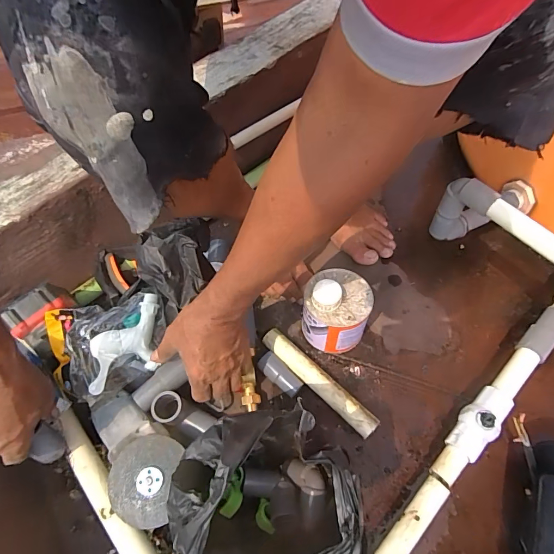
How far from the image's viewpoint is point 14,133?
71.6 centimetres

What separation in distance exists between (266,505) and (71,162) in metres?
0.562

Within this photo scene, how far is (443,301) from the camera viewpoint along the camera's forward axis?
63.4 cm

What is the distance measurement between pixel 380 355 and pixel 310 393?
13.1 cm

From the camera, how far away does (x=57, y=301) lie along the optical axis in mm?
523

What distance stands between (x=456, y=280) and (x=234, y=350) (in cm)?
43.0

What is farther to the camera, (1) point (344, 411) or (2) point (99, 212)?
(2) point (99, 212)

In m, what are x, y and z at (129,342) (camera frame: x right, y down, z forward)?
(-0.209, 0.094, 0.519)

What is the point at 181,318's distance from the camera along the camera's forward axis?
43.5cm

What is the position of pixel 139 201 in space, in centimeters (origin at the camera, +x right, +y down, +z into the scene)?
(-10.8, -5.8, 28.9)

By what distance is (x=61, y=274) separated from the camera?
617 millimetres

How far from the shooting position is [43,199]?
540 mm

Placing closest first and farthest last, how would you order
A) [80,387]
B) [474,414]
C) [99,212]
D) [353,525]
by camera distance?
[353,525]
[474,414]
[80,387]
[99,212]

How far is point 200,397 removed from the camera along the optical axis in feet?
1.526

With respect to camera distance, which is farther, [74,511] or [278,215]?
[74,511]

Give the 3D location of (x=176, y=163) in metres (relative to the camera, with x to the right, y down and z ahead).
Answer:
(-0.085, -0.096, 0.317)

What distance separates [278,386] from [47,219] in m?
0.426

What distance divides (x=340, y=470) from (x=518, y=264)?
548mm

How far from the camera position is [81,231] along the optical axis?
0.598m

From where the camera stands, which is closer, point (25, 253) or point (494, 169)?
point (25, 253)

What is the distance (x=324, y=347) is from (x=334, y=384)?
0.197ft

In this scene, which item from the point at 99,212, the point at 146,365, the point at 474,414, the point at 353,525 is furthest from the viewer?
the point at 99,212

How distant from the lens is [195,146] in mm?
331
